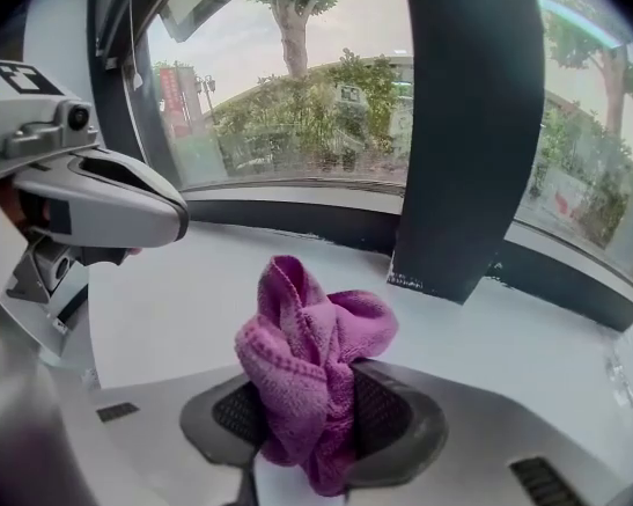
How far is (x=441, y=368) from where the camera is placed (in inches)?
3.46

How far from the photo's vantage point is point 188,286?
18.3cm

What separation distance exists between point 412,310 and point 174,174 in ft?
2.602

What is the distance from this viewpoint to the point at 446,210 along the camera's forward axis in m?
0.095

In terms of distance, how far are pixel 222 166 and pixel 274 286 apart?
1.300 feet

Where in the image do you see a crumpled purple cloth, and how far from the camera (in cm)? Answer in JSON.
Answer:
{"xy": [309, 356], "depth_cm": 7.0}

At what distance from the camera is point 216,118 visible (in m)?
0.294

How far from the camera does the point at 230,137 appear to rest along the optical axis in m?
0.309

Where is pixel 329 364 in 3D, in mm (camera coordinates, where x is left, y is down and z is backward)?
(-6, 51, -72)

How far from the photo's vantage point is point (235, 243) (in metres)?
0.243

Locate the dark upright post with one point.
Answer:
(462,129)

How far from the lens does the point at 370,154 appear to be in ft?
0.706

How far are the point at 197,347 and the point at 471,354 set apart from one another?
0.716 feet

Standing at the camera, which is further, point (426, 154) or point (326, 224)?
point (326, 224)

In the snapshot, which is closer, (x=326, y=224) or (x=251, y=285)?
(x=251, y=285)

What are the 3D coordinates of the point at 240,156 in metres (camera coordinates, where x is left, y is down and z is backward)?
(0.157, -0.201, -0.326)

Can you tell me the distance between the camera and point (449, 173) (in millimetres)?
83

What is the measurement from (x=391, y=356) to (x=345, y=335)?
0.156 feet

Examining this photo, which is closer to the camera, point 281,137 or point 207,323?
point 207,323
